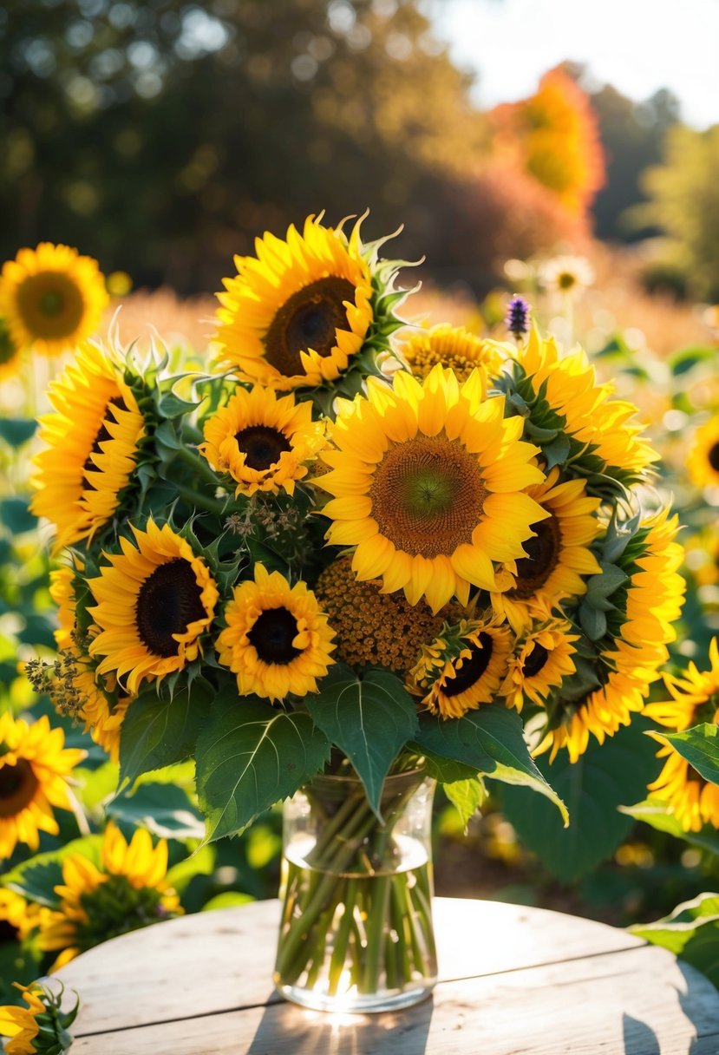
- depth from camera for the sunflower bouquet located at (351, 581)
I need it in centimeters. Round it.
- About 119 centimeters.
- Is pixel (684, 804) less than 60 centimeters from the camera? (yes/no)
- no
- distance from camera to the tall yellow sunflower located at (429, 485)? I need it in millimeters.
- 1170 millimeters from the camera.
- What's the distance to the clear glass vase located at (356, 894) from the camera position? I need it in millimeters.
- The clear glass vase located at (356, 894) sits about 1329 millimeters away.
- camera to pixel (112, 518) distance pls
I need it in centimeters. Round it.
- That's 124 centimeters.
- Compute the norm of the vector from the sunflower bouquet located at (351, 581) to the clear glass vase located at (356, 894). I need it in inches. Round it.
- My estimate is 11 inches.
